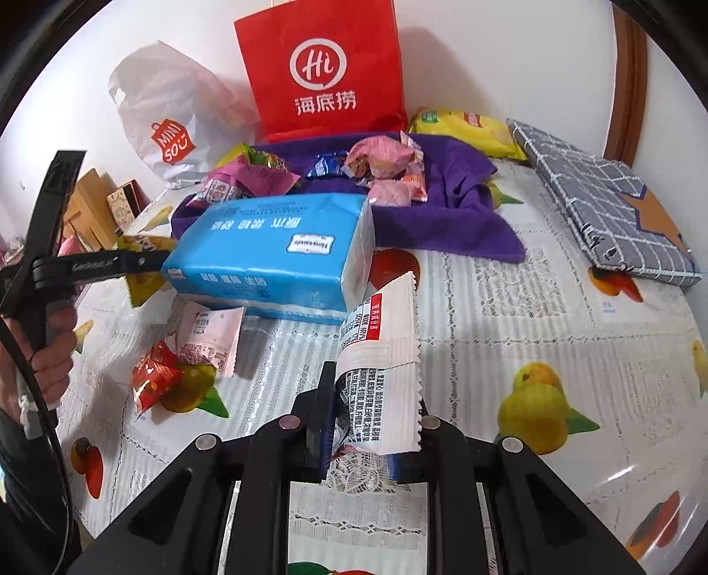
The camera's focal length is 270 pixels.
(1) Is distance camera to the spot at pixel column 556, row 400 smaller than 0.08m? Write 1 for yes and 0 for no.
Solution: 0
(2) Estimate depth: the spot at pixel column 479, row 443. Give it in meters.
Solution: 0.069m
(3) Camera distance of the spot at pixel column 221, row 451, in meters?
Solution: 0.061m
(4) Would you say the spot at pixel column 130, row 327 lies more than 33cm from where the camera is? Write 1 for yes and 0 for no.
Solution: 0
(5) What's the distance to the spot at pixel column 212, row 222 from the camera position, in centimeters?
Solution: 18.9cm
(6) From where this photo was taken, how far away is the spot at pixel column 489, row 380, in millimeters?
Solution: 151mm
